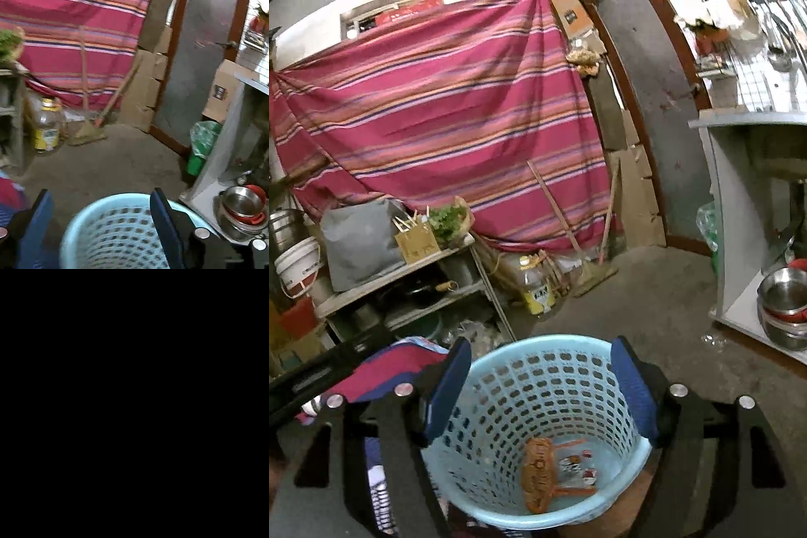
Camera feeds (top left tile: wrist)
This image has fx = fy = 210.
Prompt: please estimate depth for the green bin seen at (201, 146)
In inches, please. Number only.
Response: 42.4

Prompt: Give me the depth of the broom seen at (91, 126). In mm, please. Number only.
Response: 1508

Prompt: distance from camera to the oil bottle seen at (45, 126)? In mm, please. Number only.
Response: 1121

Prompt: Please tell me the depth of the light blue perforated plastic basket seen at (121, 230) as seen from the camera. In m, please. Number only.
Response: 0.356

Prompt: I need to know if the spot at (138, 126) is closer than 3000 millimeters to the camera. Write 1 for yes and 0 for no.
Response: 1

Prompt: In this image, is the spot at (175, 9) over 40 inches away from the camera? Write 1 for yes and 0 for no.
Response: 1

